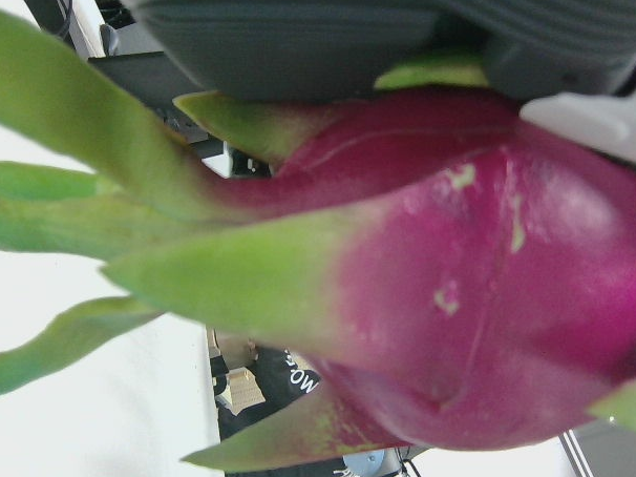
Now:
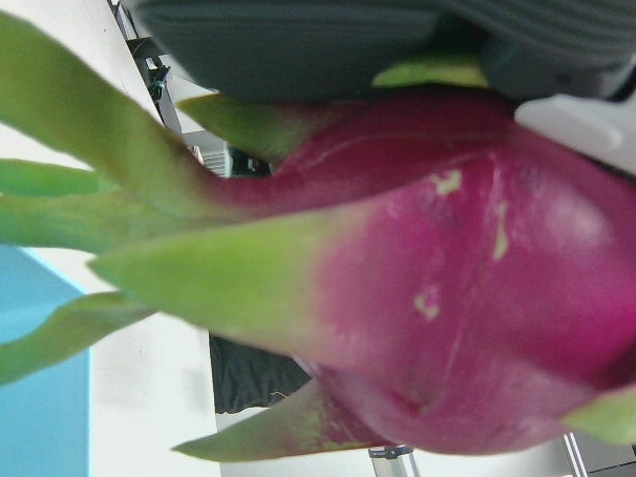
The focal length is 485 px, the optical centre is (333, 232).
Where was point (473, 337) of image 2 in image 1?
moved
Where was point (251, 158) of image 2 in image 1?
on the gripper
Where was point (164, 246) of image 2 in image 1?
moved
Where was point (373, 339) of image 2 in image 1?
moved
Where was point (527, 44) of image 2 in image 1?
on the gripper
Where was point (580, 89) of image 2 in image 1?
on the gripper
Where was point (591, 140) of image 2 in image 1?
moved
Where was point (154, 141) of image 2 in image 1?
moved
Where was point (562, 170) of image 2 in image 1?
moved
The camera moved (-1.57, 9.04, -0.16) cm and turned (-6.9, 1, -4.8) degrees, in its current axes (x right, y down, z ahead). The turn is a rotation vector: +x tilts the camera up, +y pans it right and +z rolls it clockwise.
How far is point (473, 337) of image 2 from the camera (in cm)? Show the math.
Match in image 1: it moved, so can't triangulate
Estimated depth ≈ 8.2 cm
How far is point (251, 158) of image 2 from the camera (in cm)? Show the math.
Match in image 1: it moves with the camera, so can't triangulate
Estimated depth ≈ 10.5 cm
